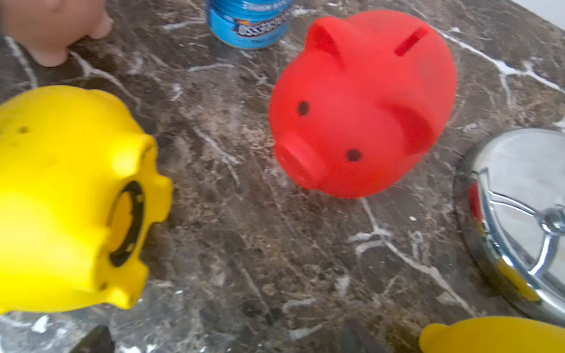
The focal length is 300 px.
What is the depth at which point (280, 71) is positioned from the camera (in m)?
0.279

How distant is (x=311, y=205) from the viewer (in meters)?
0.240

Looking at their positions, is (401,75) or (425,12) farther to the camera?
(425,12)

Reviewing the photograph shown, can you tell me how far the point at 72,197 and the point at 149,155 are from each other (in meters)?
0.044

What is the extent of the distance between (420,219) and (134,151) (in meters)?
0.221

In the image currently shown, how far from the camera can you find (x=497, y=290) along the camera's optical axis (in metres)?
0.252

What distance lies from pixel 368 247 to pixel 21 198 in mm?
221

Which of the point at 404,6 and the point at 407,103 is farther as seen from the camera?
the point at 404,6

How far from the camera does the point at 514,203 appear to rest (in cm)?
25.9

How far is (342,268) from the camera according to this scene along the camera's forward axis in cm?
22.9

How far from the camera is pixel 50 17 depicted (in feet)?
0.610

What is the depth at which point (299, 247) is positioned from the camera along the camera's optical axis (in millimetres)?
227

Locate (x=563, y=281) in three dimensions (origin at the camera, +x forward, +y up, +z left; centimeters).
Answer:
(24.4, -6.6, -18.6)

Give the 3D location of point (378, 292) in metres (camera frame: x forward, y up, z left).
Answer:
(0.230, -0.077, -0.065)

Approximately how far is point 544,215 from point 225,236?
236 mm

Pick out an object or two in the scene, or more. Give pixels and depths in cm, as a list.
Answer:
- red bank (362, 105): 16.2 cm
- tipped yellow bank (42, 201): 10.7 cm

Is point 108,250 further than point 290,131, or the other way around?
point 290,131

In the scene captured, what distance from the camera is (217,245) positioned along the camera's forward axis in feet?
0.696
